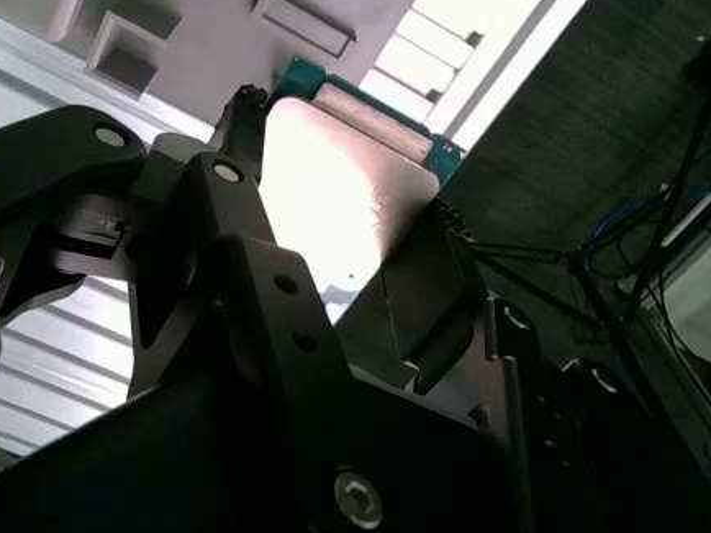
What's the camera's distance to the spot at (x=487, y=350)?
4.3 in
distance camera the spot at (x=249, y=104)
5.2 in
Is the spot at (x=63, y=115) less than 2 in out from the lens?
No
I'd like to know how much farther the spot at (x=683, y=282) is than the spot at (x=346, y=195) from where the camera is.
47.8 in
